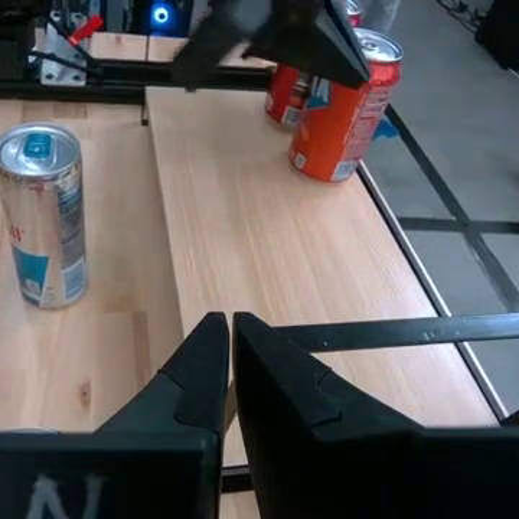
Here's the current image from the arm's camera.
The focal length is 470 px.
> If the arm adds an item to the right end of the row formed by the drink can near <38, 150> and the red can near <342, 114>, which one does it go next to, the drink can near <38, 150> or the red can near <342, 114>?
the red can
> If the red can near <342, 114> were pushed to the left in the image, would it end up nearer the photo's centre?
yes
